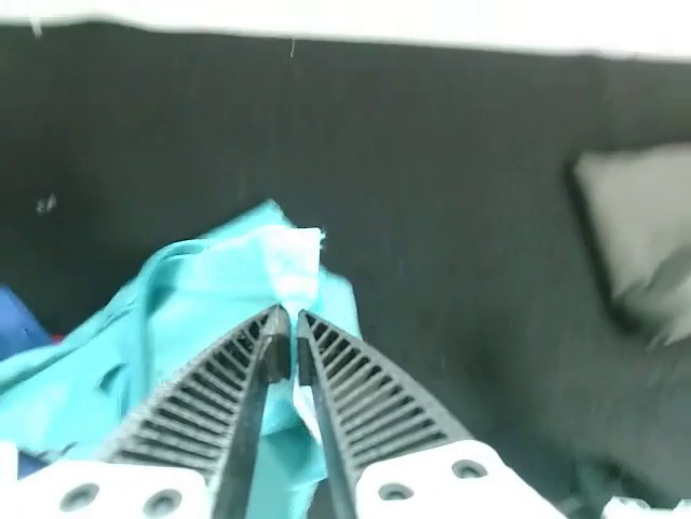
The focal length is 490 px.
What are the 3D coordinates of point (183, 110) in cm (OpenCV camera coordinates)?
(-16.4, -15.2, 49.8)

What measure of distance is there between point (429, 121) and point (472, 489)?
1.237ft

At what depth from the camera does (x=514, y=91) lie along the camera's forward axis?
0.40 meters

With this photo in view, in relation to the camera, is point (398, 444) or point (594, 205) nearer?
point (398, 444)

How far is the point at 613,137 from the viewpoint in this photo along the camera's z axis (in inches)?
14.06

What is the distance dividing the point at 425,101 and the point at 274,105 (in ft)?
0.49

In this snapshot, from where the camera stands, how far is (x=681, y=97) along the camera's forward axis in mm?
352

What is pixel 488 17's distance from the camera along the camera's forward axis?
424 millimetres

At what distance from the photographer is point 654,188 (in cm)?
33.5

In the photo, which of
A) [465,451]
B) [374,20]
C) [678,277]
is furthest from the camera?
[374,20]

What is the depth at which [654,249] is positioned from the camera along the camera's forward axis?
32.3 centimetres

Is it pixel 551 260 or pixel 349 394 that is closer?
pixel 349 394

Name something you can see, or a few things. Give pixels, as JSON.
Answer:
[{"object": "teal shirt", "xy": [200, 297]}]

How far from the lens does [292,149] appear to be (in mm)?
451

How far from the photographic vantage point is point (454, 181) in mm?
388

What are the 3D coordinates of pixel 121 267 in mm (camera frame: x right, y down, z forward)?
(-197, 6, 433)

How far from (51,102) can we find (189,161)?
159mm

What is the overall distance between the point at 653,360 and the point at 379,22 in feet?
1.20
